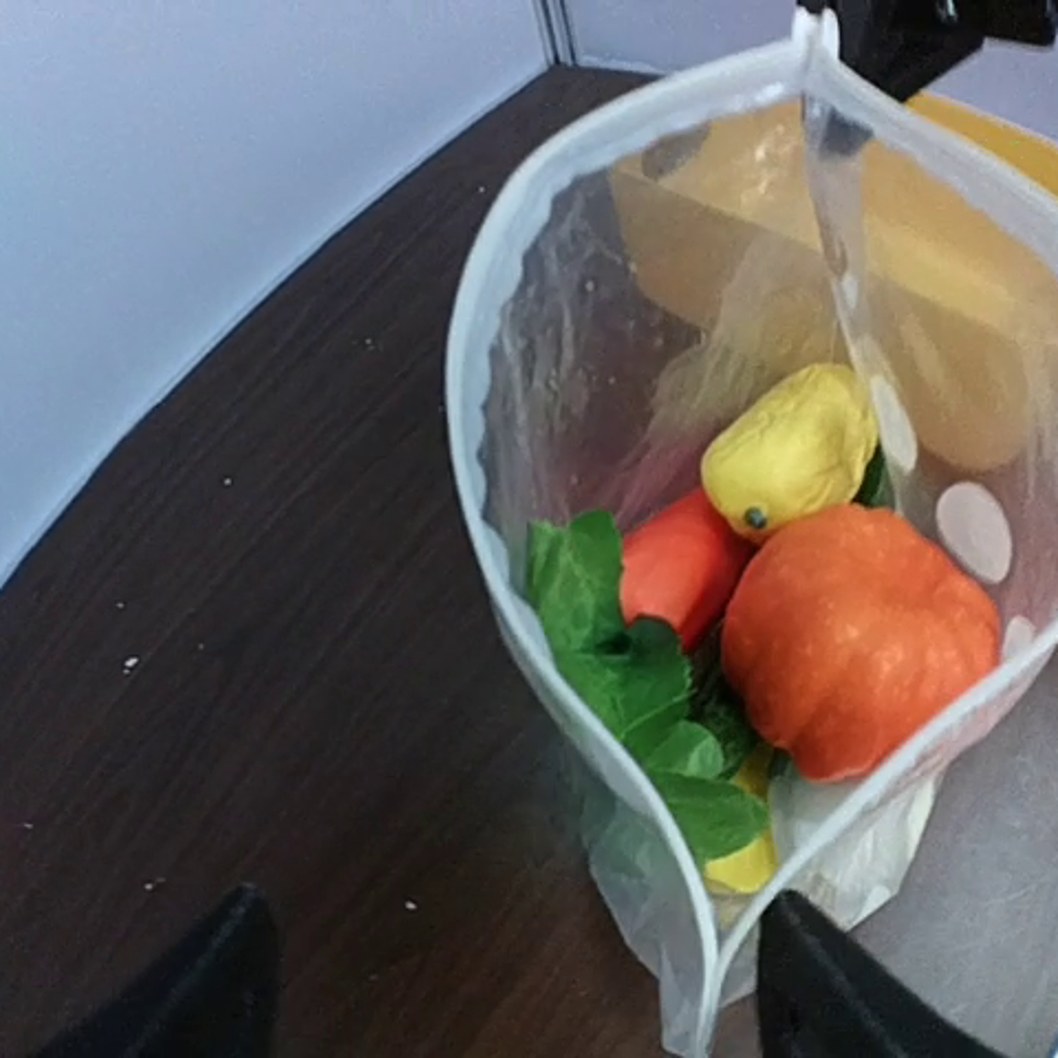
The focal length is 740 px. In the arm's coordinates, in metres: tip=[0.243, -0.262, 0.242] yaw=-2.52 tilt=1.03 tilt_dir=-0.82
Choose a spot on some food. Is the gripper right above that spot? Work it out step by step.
Food: pixel (858, 633)
Spot straight below the gripper: (630, 971)
Offset right in the picture ≈ 0.069 m
Offset up in the picture ≈ 0.066 m
Picture right, in the arm's axes = (cos(yaw), sin(yaw)) = (cos(-2.52), sin(-2.52)) = (-0.813, -0.582)
Picture up, in the arm's axes = (-sin(yaw), cos(yaw)) = (0.582, -0.813)
Move = offset right × picture right + offset up × picture up = 0.069 × (-0.813, -0.582) + 0.066 × (0.582, -0.813) = (-0.018, -0.094) m
New position = tip + move = (0.243, -0.262) + (-0.018, -0.094) = (0.225, -0.356) m
Length of the move = √((-0.018)² + (-0.094)²) = 0.096 m
Lined up (within 0.02 m)? 0.096 ≥ 0.02, so no
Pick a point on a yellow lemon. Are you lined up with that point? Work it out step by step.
Yellow lemon: pixel (792, 448)
Spot straight below the gripper: (630, 971)
Offset right in the picture ≈ 0.070 m
Offset up in the picture ≈ 0.138 m
Picture right, in the arm's axes = (cos(yaw), sin(yaw)) = (cos(-2.52), sin(-2.52)) = (-0.813, -0.582)
Picture up, in the arm's axes = (-sin(yaw), cos(yaw)) = (0.582, -0.813)
Move = offset right × picture right + offset up × picture up = 0.070 × (-0.813, -0.582) + 0.138 × (0.582, -0.813) = (0.023, -0.153) m
New position = tip + move = (0.243, -0.262) + (0.023, -0.153) = (0.266, -0.415) m
Length of the move = √(0.023² + (-0.153)²) = 0.155 m
Lined up (within 0.02 m)? 0.155 ≥ 0.02, so no
